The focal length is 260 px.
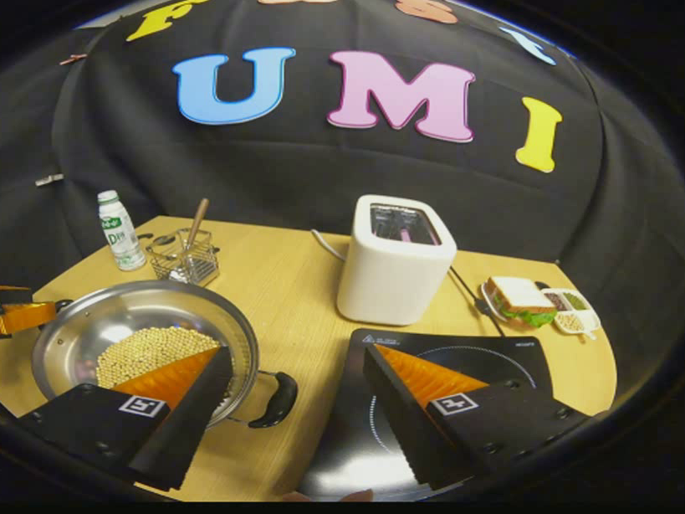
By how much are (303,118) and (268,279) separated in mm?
433

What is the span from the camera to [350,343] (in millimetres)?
267

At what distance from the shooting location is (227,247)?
1.695 ft

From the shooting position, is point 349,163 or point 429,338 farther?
point 349,163

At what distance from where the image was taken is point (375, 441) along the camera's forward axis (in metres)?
0.159

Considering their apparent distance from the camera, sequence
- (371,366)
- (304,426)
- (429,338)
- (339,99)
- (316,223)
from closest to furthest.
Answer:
(371,366) → (304,426) → (429,338) → (339,99) → (316,223)

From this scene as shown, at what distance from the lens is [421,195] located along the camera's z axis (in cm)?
61.8

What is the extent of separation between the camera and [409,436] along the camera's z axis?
0.070m

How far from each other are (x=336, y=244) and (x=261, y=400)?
42.6cm

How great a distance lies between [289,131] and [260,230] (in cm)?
29.4

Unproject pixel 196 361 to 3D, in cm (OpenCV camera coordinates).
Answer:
(-7.6, 6.4, 10.8)

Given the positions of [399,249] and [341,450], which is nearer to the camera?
[341,450]

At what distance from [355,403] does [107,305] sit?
33.8cm

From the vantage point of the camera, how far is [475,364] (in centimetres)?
24.2

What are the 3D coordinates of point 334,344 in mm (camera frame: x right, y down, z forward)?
(-7, 130, 318)

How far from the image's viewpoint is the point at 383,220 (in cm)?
36.2

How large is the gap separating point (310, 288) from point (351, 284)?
134 millimetres

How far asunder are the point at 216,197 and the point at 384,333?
0.623m

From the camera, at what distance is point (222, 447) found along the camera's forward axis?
0.154m

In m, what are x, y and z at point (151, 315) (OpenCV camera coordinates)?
(-0.247, 0.087, 0.253)

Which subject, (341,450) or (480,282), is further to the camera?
(480,282)

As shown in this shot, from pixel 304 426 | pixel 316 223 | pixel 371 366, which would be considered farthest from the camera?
pixel 316 223

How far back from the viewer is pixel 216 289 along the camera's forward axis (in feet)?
1.282
